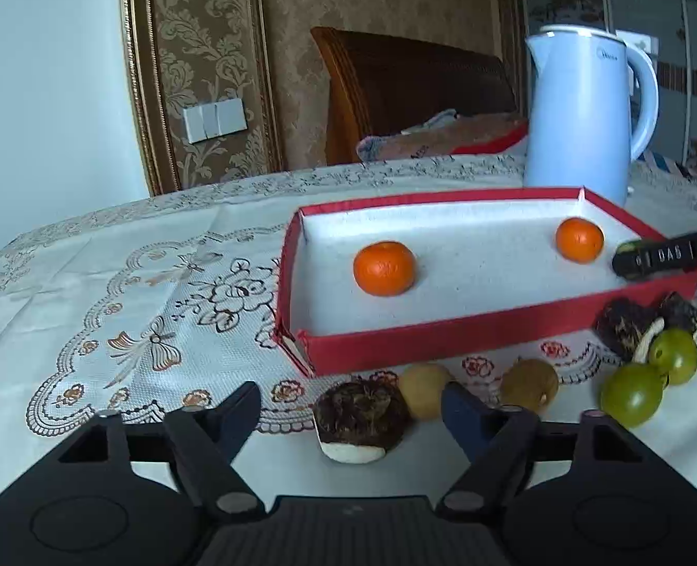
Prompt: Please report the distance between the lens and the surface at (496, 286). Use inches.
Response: 10.8 in

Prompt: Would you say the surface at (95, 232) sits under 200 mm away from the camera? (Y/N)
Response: N

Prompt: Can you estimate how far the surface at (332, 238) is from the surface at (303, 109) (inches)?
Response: 38.5 in

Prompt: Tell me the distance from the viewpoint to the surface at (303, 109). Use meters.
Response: 1.174 m

